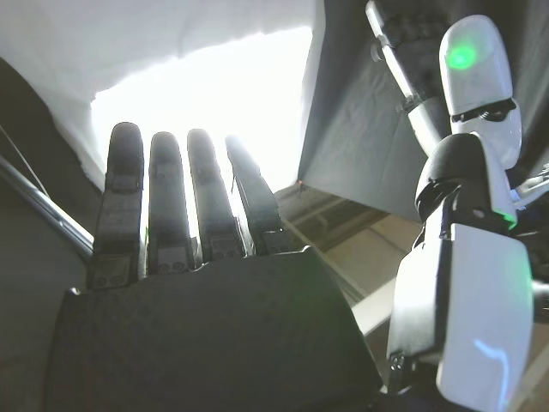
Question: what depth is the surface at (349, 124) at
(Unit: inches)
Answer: 34.2

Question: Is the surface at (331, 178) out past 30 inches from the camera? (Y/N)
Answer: Y

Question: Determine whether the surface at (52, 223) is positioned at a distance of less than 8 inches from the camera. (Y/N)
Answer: N

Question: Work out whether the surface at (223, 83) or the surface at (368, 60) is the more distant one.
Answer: surface at (368, 60)

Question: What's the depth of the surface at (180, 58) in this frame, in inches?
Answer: 18.8

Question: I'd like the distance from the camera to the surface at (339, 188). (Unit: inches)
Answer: 40.9

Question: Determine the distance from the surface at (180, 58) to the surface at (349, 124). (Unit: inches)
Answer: 22.2

